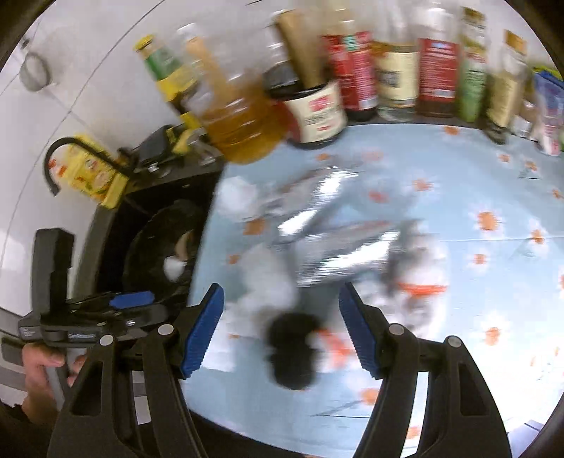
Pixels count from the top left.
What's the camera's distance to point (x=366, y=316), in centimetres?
8.4 centimetres
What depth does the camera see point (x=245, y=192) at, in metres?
0.267 metres
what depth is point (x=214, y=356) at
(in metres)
0.235 metres
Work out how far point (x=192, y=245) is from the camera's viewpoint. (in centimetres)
39.4 centimetres
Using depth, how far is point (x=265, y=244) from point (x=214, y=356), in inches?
6.3 inches
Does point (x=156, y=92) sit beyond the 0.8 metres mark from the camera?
no
